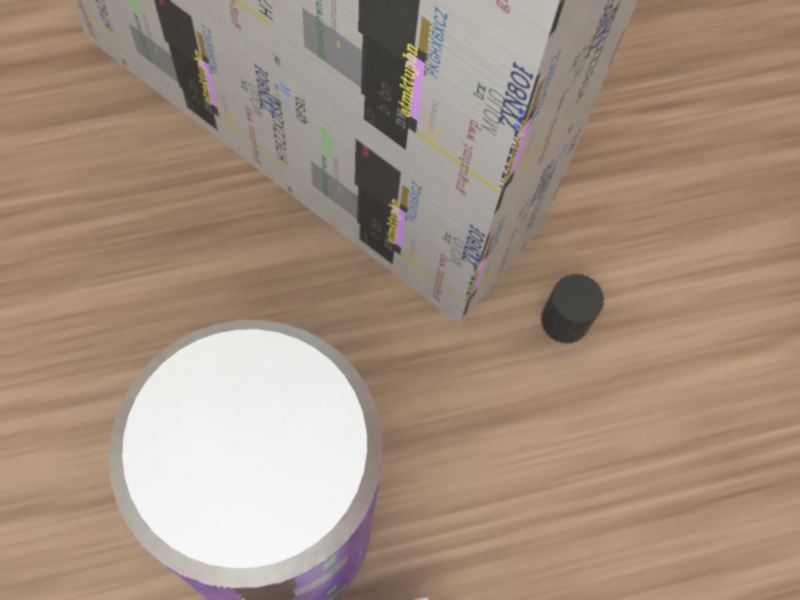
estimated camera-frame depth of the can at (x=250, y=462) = 25.3 centimetres.
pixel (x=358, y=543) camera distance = 28.4 centimetres.
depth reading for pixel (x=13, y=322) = 38.9 centimetres.
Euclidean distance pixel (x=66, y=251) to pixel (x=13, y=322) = 3.3 centimetres.
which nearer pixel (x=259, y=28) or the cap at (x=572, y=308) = Pixel (x=259, y=28).
